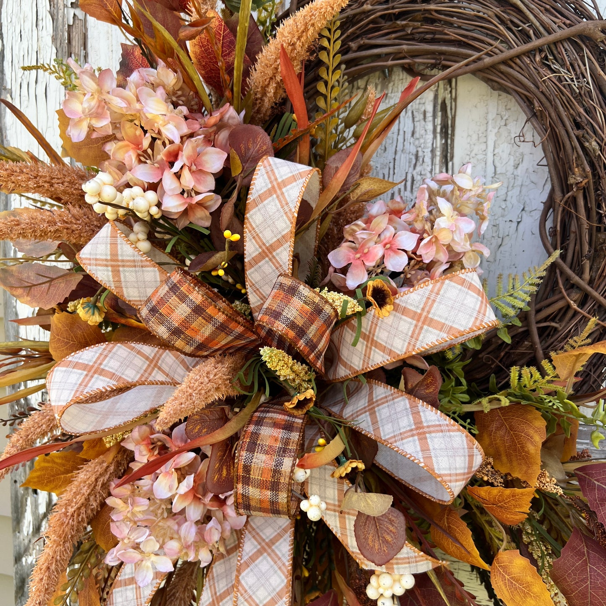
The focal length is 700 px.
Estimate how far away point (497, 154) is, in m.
0.862
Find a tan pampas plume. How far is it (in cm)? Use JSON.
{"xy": [201, 388], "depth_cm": 63.1}
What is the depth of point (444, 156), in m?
0.880
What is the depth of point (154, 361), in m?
0.738
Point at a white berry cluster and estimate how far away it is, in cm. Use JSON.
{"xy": [124, 198], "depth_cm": 68.1}
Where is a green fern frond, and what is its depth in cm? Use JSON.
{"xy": [519, 289], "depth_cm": 75.7}
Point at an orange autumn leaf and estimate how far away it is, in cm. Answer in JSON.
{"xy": [513, 439], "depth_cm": 73.0}
